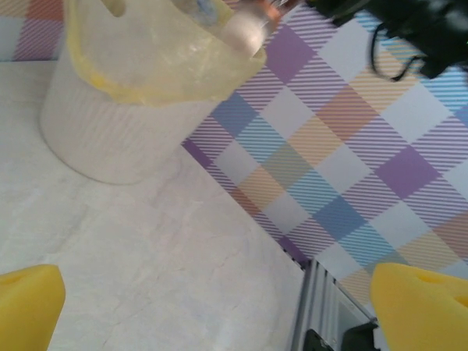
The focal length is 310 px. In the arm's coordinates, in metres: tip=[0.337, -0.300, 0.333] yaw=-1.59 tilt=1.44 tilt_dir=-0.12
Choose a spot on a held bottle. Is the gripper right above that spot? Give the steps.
Held bottle: pixel (256, 17)
Spot straight below the gripper: below the picture
Gap right in the picture ~ 0.003 m
Gap up in the picture ~ 0.199 m
Picture right, in the arm's axes = (cos(yaw), sin(yaw)) = (cos(-1.59), sin(-1.59)) = (-0.019, -1.000)
Picture up, in the arm's axes = (-sin(yaw), cos(yaw)) = (1.000, -0.019)
Move = gap right * picture right + gap up * picture up = 0.003 * (-0.019, -1.000) + 0.199 * (1.000, -0.019) = (0.199, -0.007) m
Goal = tip + move = (0.337, -0.300) + (0.199, -0.007) = (0.536, -0.307) m
Distance to move = sqrt(0.199**2 + (-0.007)**2) = 0.199 m
Lined up (within 0.02 m)? 0.199 >= 0.02, so no
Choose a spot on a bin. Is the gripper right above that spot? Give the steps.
Bin: pixel (113, 113)
Spot straight below the gripper: below the picture
Gap right in the picture ~ -0.050 m
Gap up in the picture ~ 0.312 m
Picture right, in the arm's axes = (cos(yaw), sin(yaw)) = (cos(-1.59), sin(-1.59)) = (-0.019, -1.000)
Picture up, in the arm's axes = (-sin(yaw), cos(yaw)) = (1.000, -0.019)
Move = gap right * picture right + gap up * picture up = -0.050 * (-0.019, -1.000) + 0.312 * (1.000, -0.019) = (0.313, 0.044) m
Goal = tip + move = (0.337, -0.300) + (0.313, 0.044) = (0.650, -0.256) m
Distance to move = sqrt(0.313**2 + 0.044**2) = 0.316 m
Lined up (within 0.02 m)? 0.316 >= 0.02, so no
